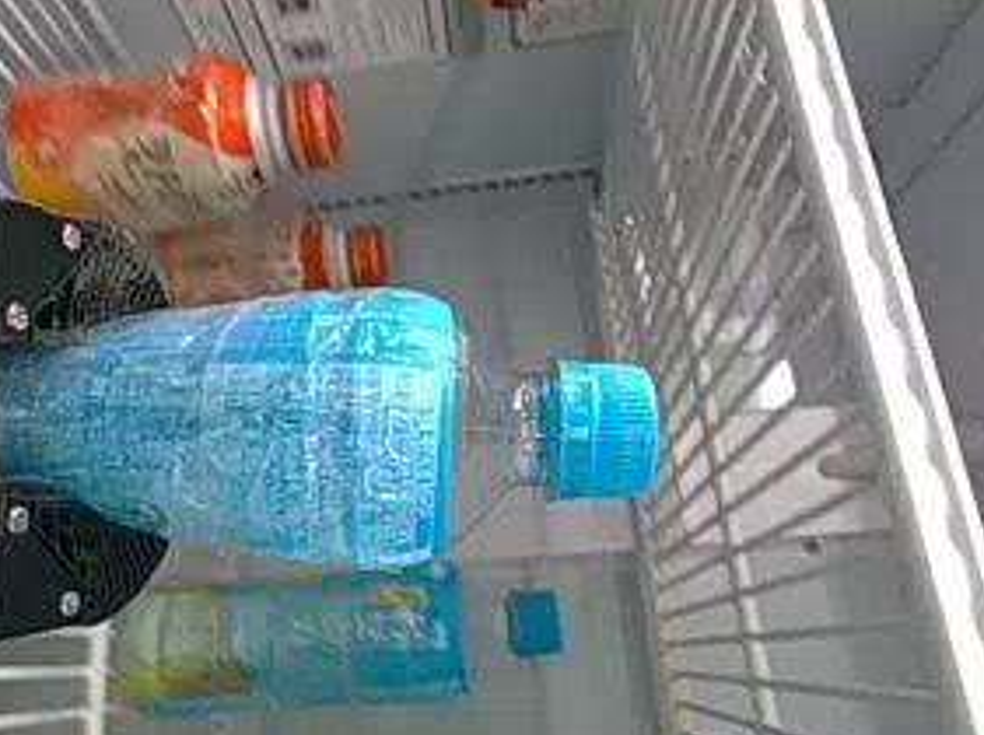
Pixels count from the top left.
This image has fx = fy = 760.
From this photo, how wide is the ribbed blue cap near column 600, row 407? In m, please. 0.024 metres.
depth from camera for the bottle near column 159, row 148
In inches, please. 11.5 inches.
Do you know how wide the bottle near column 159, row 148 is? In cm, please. 5.8 centimetres.
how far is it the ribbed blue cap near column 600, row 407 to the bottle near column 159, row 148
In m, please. 0.218 metres.
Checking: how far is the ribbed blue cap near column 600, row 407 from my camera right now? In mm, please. 153 millimetres.
